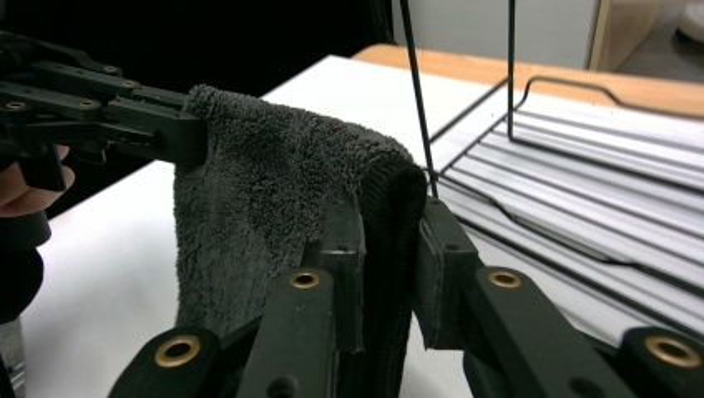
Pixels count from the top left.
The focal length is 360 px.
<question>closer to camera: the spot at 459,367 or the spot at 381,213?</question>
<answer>The spot at 381,213.</answer>
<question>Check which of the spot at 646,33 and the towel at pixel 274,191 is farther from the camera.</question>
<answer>The spot at 646,33.</answer>
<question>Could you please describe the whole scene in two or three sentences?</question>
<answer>Two black grippers, one in the foreground and one at the left, are at a dark grey, fluffy cloth above a white tabletop. A black wire rack stands on the table to the right, and part of a person's hand can be seen at the left edge. Behind the table there is a wooden edge and a pale grey surface.</answer>
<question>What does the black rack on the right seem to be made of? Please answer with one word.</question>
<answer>Metal</answer>
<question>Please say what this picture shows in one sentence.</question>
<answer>The picture shows black grippers handling a dark grey fluffy cloth over a white table, next to a black wire rack.</answer>
